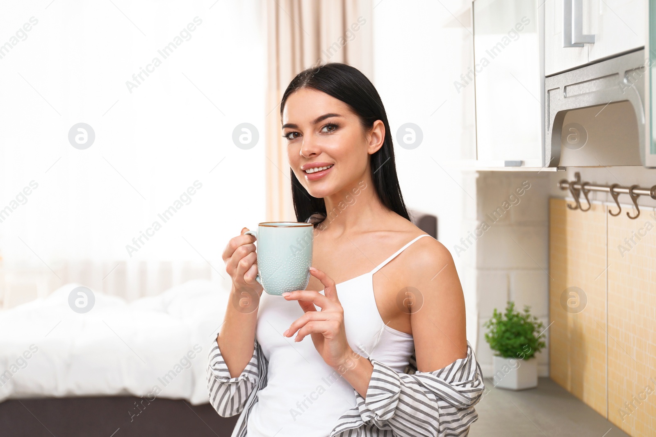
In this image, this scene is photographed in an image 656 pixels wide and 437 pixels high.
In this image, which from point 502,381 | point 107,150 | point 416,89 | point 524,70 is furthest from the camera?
point 107,150

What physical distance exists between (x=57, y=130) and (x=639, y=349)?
3.27 meters

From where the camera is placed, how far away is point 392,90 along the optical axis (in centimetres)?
300

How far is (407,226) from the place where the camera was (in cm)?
107

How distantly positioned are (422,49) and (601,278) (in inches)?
59.5

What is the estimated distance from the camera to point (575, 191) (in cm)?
200

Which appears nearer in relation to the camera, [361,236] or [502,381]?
[361,236]

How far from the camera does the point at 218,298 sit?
2.19 meters

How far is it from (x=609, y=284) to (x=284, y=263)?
4.69 feet

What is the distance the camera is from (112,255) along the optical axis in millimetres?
3379

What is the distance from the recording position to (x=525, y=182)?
7.41 ft

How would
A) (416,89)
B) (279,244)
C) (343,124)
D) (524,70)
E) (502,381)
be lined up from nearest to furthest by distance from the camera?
(279,244) → (343,124) → (524,70) → (502,381) → (416,89)

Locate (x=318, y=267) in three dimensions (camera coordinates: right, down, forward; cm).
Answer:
(-2, 10, 107)

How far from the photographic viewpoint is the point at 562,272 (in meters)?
2.16

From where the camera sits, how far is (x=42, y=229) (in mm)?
3334

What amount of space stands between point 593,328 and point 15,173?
129 inches

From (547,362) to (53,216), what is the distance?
9.68ft

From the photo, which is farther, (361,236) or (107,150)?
(107,150)

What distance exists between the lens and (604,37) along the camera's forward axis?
1.03 meters

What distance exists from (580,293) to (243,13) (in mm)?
2544

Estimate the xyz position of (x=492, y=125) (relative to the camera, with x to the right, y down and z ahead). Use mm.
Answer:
(554, -314, 1787)

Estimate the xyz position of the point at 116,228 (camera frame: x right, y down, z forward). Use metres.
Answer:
(-1.34, 0.06, 3.36)
